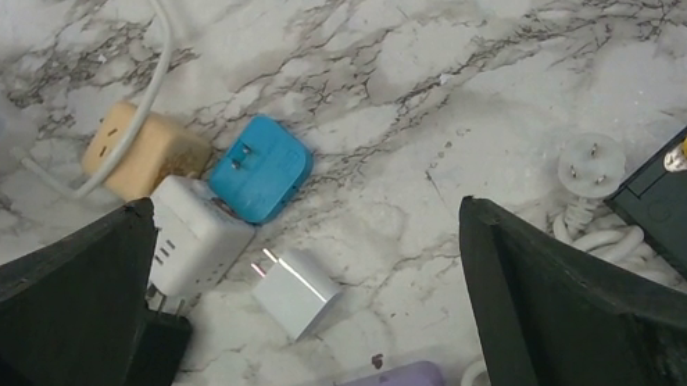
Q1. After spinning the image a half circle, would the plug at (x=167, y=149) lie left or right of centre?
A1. right

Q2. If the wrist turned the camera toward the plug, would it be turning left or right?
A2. left

